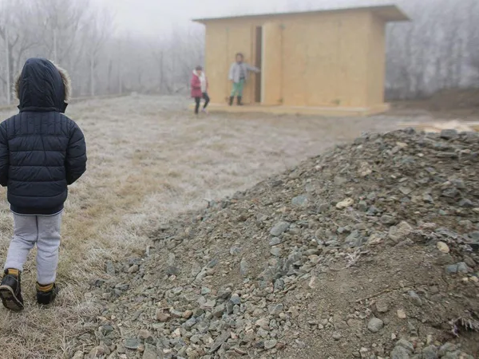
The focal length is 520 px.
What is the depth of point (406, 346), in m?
2.13
